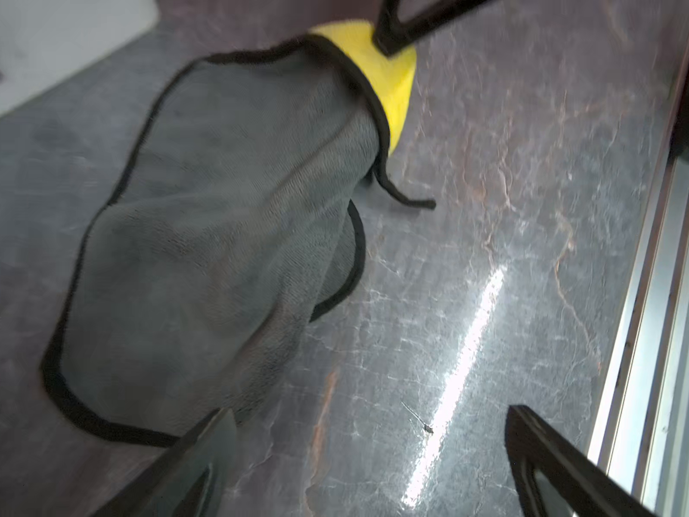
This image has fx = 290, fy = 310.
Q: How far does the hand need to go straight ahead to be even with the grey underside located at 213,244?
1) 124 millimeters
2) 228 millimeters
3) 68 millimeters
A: 1)
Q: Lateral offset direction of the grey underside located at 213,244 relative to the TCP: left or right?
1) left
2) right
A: 1)
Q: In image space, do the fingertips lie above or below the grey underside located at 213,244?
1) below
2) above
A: 1)
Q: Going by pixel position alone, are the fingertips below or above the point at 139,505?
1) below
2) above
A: 2)
